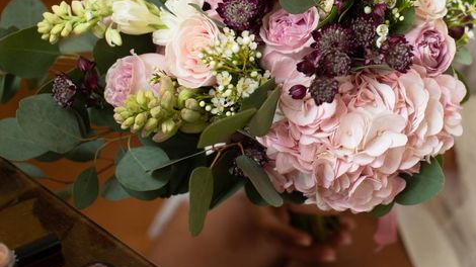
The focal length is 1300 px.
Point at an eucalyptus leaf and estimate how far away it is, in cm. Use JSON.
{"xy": [200, 198], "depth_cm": 98.4}
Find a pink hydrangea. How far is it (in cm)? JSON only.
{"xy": [362, 137], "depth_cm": 98.0}
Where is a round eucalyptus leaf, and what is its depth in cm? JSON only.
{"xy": [49, 123], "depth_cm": 102.6}
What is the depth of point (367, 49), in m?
0.986
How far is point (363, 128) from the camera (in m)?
0.982
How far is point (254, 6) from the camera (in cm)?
97.3
